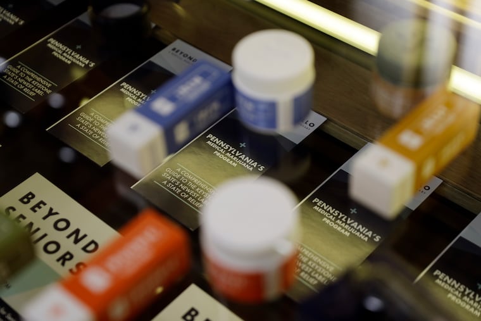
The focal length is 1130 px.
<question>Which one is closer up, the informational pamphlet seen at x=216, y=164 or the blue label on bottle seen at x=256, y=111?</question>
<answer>That would be the blue label on bottle.</answer>
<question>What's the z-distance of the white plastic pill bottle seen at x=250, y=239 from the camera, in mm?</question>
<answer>It's about 618 mm away.</answer>
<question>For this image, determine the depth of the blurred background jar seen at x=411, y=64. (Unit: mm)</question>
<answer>I'd estimate 705 mm.</answer>
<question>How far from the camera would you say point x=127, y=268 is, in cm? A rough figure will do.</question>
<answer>It's about 64 cm away.</answer>
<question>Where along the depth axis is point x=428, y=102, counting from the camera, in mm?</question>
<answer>690 mm from the camera.</answer>
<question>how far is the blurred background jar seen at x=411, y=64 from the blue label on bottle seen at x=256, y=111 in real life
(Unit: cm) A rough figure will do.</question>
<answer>Estimated: 10 cm.</answer>
